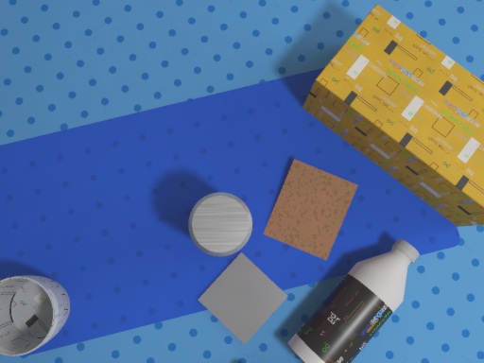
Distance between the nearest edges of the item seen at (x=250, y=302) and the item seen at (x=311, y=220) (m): 0.036
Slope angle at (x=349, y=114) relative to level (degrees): 90
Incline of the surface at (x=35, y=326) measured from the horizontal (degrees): 0
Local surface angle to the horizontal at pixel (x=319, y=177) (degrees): 9
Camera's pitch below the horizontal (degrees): 83
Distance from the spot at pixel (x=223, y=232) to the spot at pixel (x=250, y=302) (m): 0.148
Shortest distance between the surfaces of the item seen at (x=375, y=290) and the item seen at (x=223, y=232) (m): 0.115
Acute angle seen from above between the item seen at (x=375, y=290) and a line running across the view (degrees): 48
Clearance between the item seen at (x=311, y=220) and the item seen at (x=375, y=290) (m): 0.033
